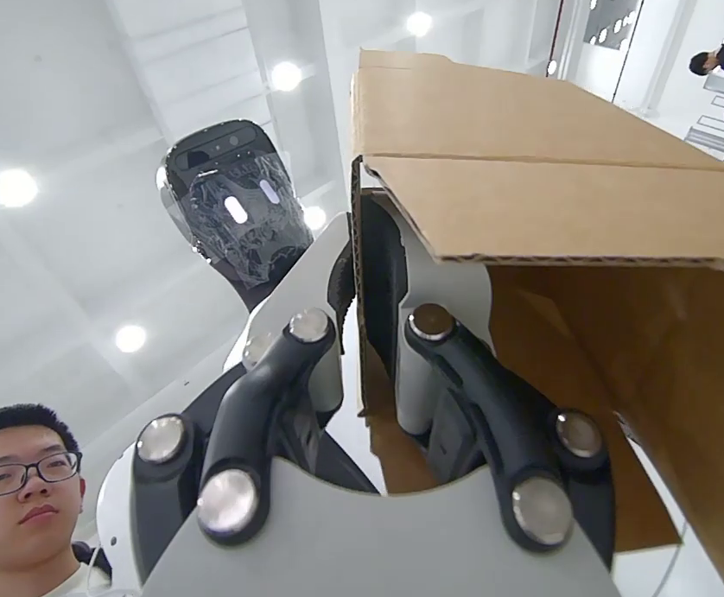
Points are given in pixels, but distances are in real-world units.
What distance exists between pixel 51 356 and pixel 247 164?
225.87 inches

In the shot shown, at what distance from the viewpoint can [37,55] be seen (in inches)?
134.64

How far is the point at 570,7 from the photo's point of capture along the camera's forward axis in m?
6.243

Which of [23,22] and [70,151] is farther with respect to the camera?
[70,151]

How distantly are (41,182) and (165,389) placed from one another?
3.091 meters

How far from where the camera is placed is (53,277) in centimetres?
455.1

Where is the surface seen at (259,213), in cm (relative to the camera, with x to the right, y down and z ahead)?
(-13.3, -10.2, 51.8)

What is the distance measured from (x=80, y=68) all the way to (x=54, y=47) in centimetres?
25.4

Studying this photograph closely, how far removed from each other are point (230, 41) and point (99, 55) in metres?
1.192

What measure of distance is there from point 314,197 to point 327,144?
0.716 m

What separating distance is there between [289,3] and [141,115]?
204.3cm

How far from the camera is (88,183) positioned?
4.191 metres

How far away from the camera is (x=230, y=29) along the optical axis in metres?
3.934

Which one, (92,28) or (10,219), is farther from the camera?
(10,219)

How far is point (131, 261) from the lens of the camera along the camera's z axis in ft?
15.967

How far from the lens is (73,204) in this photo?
4.239 metres

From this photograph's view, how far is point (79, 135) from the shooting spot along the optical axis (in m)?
3.945

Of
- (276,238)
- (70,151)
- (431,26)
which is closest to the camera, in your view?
(276,238)

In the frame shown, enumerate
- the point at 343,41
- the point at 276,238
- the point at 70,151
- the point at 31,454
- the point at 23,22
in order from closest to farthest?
the point at 276,238 < the point at 31,454 < the point at 23,22 < the point at 70,151 < the point at 343,41

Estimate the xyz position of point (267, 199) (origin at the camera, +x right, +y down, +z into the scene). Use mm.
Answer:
(-126, -123, 524)

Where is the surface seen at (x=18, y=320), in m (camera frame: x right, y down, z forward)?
(-3.711, 0.244, 4.681)

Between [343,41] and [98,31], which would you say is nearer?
[98,31]

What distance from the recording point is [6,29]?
320.4 centimetres
